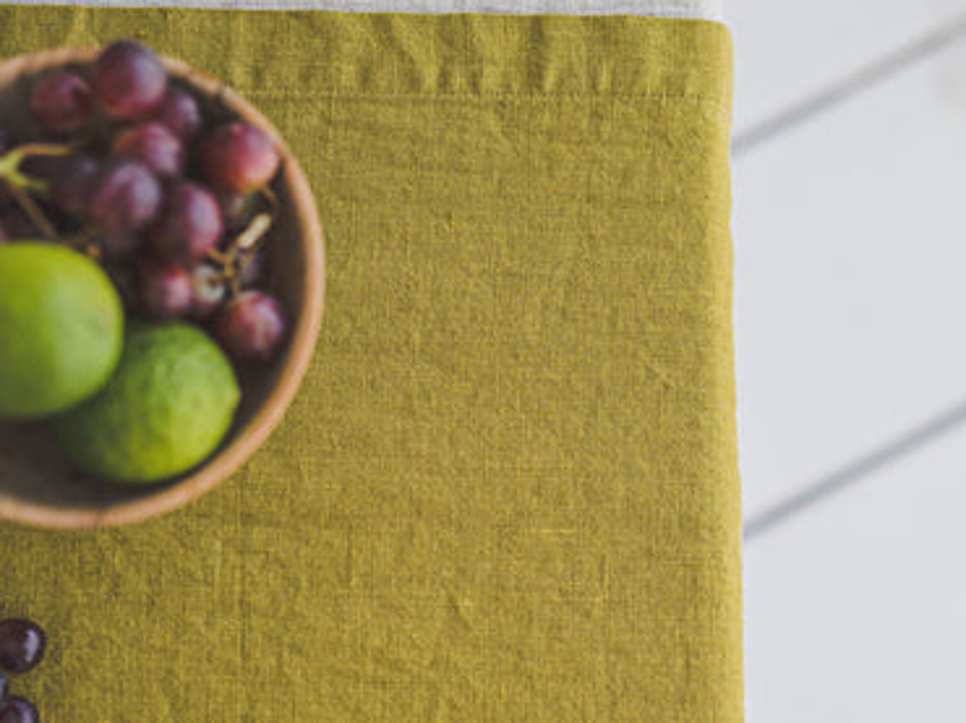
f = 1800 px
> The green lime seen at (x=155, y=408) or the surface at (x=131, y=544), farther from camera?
The surface at (x=131, y=544)
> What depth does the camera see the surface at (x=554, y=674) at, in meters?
0.699 meters
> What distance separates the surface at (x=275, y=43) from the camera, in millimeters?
720 millimeters
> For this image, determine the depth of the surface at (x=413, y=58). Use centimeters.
72.1 centimeters
